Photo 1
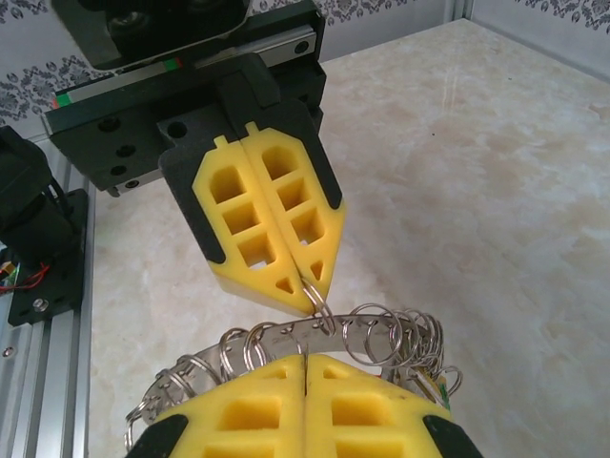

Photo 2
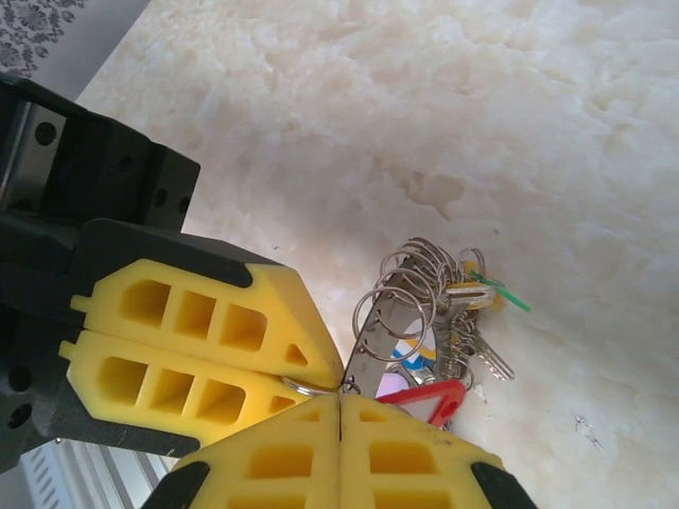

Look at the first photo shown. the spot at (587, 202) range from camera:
37.8cm
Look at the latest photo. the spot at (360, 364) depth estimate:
12.2cm
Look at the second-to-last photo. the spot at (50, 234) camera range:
40.5cm
